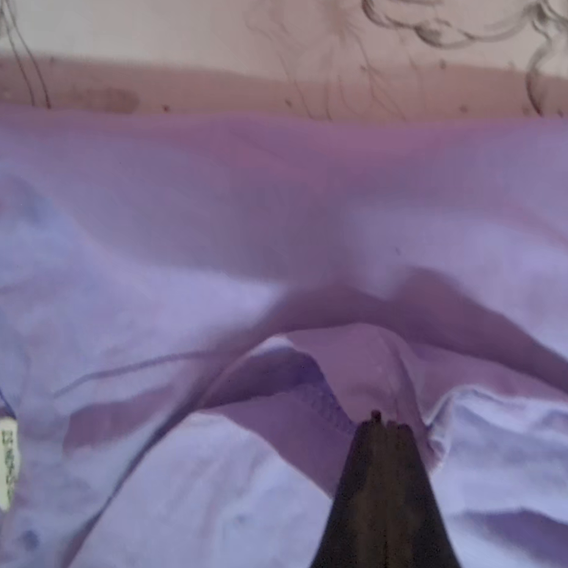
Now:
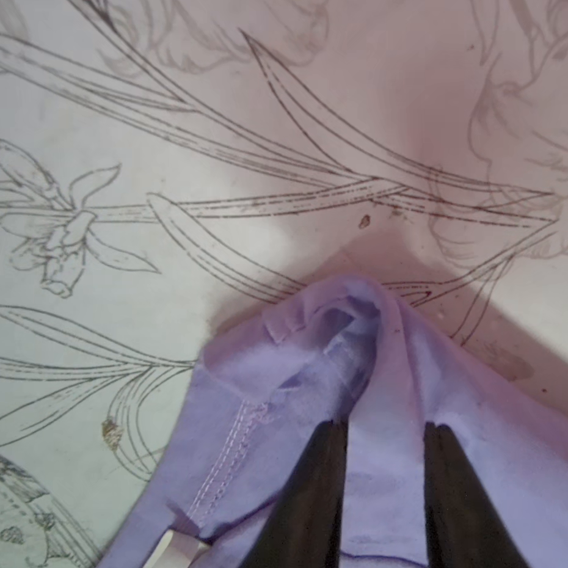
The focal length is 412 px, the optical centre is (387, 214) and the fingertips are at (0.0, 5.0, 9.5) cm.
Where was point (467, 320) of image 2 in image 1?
[30, 82]
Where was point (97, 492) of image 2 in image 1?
out of view
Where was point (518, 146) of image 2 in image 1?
out of view
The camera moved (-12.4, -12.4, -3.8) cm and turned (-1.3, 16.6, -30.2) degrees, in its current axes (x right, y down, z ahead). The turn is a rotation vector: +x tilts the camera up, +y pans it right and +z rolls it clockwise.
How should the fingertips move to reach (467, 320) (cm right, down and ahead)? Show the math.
Same point in image 1: (30, 82)
Lens distortion: small
Corrected for the turn = (30, 82) rotated by (1.3, -16.6, 30.2) degrees = (-74, -234)
Parallax in y = -234 - 320 = -554 px
Pixels from centre = -234 - 214 = -448 px
Depth = (focal length × move down - pixels from centre × move ahead) / parallax = (412 × (-12.4) - (-448) × (-3.8)) / (-554) = (-5108.8 - 1702.4) / (-554) = -6811.2 / (-554) = 12.3 cm
Right of the camera ≈ 2.4 cm
Down from the camera ≈ 3.0 cm
From the fingertips = (right, down, depth) - fingertips = (2.4, 3.0, 12.3) - (0.0, 5.0, 9.5) = (2.4, -2.0, 2.8) cm
Would closing now pinch that exact spot? no
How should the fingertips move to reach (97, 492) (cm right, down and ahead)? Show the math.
Same point in image 1: out of view, so can't triangulate
Estimated depth ≈ 13.4 cm
Right of the camera ≈ -9.4 cm
Down from the camera ≈ 8.5 cm
From the fingertips = (right, down, depth) - fingertips = (-9.4, 8.5, 13.4) - (0.0, 5.0, 9.5) = (-9.4, 3.5, 3.9) cm
Would closing now pinch that exact spot? no
